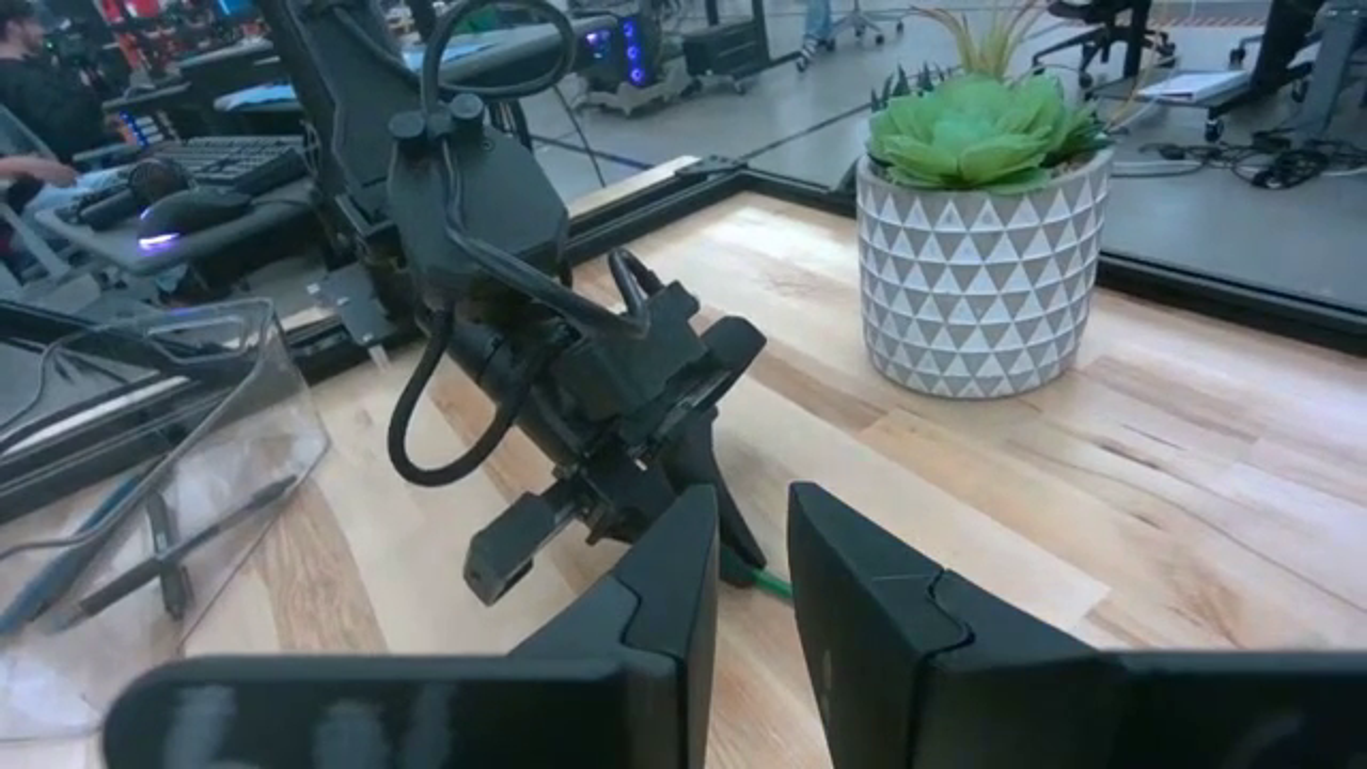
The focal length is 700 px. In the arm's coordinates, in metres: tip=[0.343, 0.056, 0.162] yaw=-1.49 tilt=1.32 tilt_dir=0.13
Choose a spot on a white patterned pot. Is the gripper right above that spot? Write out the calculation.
White patterned pot: pixel (975, 257)
Spot straight below the gripper: below the image
Offset right in the image ≈ 0.121 m
Offset up in the image ≈ 0.249 m
Image right, in the arm's axes = (cos(yaw), sin(yaw)) = (cos(-1.49), sin(-1.49)) = (0.081, -0.997)
Image up, in the arm's axes = (-sin(yaw), cos(yaw)) = (0.997, 0.081)
Move = offset right · image right + offset up · image up = 0.121 · (0.081, -0.997) + 0.249 · (0.997, 0.081) = (0.258, -0.100) m
Goal = tip + move = (0.343, 0.056) + (0.258, -0.100) = (0.601, -0.044) m
Distance to move = √(0.258² + (-0.100)²) = 0.277 m
Lined up (within 0.02 m)? 0.277 ≥ 0.02, so no
